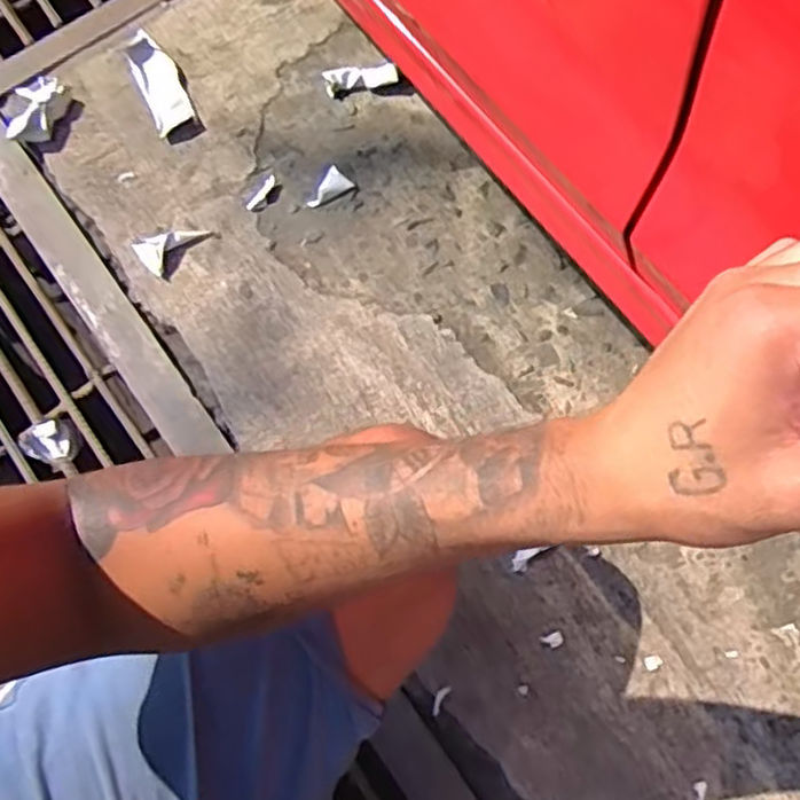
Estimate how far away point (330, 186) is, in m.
0.790
